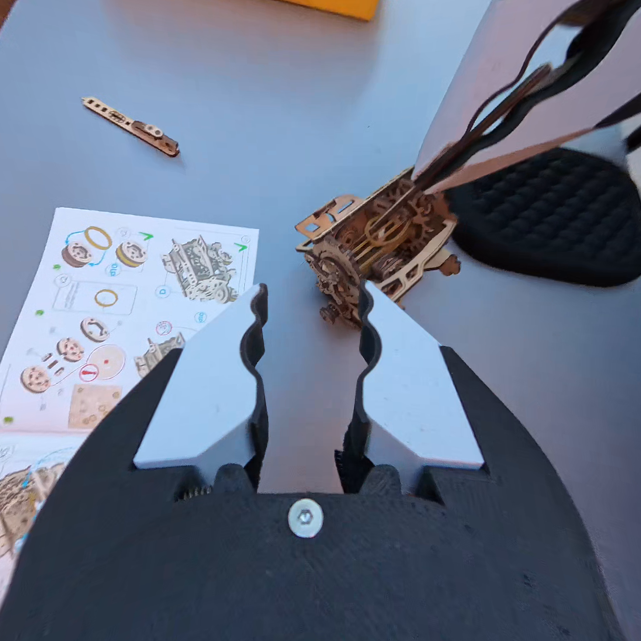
What is the distance between the camera and point [365, 242]?
A: 0.093 m B: 0.167 m
B

What is the distance between the camera and the instruction sheet seen at [125, 302]?
A: 0.293 m B: 0.198 m
B

What is the distance between the camera and the black cushion seen at [558, 221]?
A: 0.175 m B: 0.348 m C: 0.247 m
C

What is the distance between the camera and point [333, 193]?
A: 1.055 m B: 0.647 m C: 0.244 m D: 0.397 m
C

What is the distance between the camera and point [461, 33]?
A: 0.310 m B: 0.505 m
A

What is the distance between the camera and point [43, 368]?
A: 0.113 m B: 0.179 m C: 0.071 m
B

